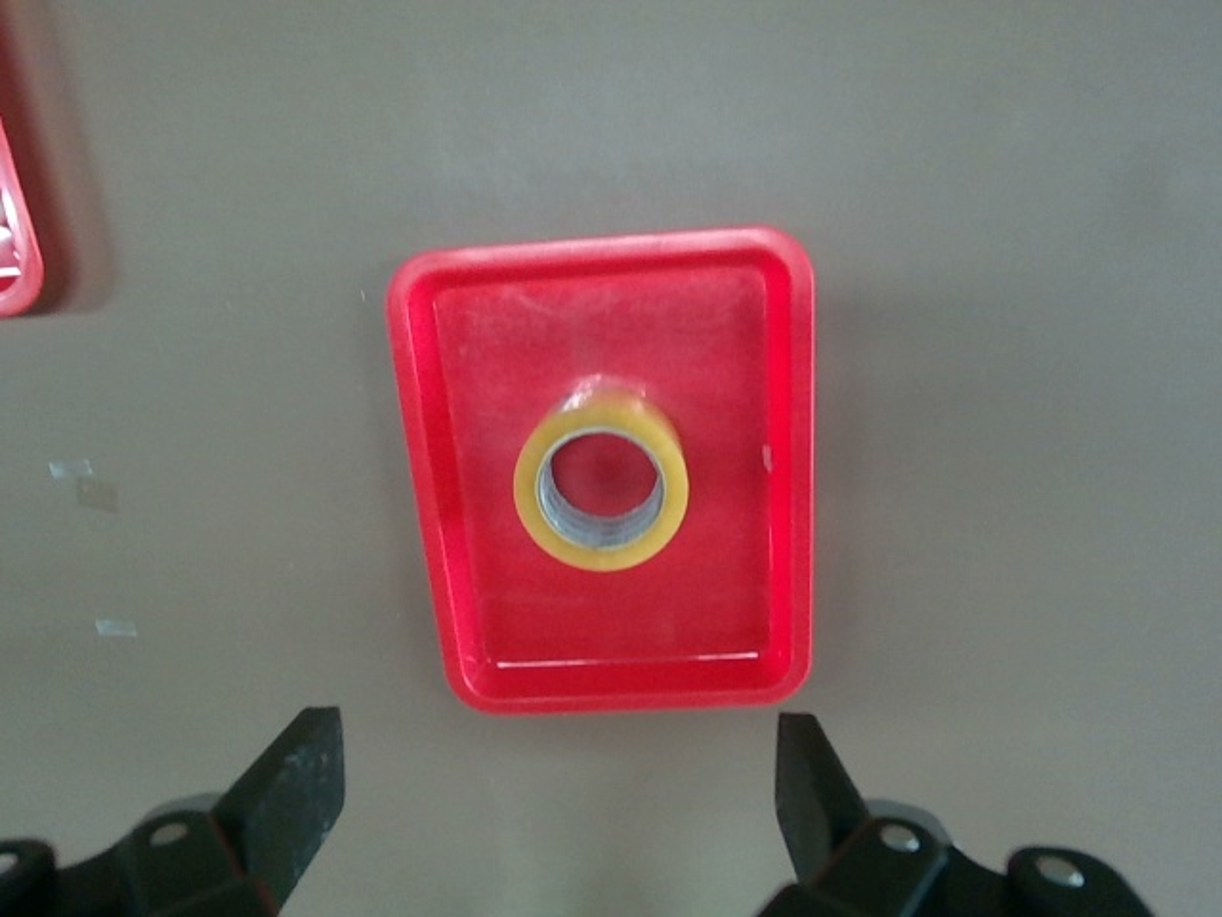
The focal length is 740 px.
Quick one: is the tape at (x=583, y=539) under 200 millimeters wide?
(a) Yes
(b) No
a

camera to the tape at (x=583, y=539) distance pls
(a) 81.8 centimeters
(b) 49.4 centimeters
b

